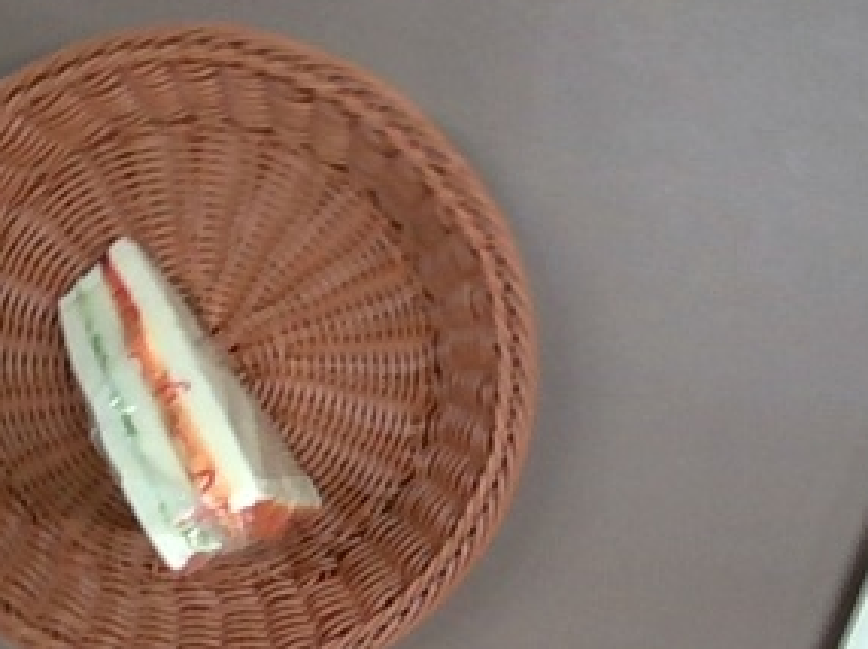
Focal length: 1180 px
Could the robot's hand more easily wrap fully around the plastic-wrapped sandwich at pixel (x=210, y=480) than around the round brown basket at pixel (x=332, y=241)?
Yes.
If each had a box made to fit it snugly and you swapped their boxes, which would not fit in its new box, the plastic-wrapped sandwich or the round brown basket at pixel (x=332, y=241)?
The round brown basket.
